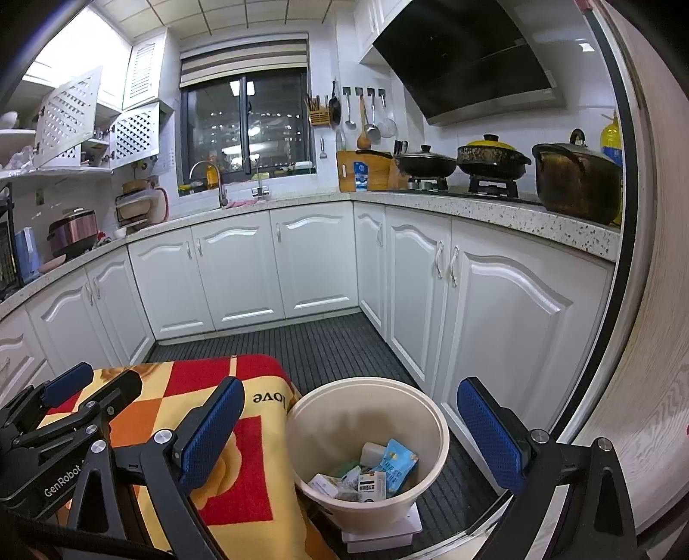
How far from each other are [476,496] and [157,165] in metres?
2.553

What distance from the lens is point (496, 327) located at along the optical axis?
0.531 metres

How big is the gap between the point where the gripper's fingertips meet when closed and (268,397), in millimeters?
281

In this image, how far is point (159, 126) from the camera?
4.198 feet

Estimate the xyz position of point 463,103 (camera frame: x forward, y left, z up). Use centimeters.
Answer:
(88.5, -54.6, 95.1)

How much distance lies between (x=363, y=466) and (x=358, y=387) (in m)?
0.212

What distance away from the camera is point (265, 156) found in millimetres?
1762

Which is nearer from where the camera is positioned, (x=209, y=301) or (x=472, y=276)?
(x=472, y=276)

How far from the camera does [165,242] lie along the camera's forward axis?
1212 mm

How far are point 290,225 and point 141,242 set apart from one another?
0.898 meters

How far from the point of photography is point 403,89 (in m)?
1.281

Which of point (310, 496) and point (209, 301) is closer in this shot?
point (310, 496)

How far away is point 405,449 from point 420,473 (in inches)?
2.45

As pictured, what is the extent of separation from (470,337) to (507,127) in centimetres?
97.0

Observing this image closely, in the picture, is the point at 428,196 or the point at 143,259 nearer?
the point at 428,196

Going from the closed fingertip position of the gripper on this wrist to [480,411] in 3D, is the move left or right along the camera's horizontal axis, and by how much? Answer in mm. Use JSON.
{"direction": "right", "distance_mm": 54}

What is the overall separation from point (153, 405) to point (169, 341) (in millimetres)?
1396

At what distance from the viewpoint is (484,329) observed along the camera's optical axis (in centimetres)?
57.4

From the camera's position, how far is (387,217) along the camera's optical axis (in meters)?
1.011

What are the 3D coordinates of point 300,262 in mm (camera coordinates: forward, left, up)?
(1482, 263, 248)

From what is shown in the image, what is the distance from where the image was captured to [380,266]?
120.1cm

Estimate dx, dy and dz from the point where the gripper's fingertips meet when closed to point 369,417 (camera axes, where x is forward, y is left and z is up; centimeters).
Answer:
(38.1, -4.5, -19.0)

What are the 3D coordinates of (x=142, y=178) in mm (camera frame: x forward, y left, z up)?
(1404, 1559, 971)

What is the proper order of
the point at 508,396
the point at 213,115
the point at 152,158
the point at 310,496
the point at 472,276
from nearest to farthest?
the point at 310,496, the point at 508,396, the point at 472,276, the point at 152,158, the point at 213,115

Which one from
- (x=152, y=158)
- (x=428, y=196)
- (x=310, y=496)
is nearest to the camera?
(x=310, y=496)

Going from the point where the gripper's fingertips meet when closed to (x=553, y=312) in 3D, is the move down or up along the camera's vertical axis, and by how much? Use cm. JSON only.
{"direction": "up", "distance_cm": 2.6}

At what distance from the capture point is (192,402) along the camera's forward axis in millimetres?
346
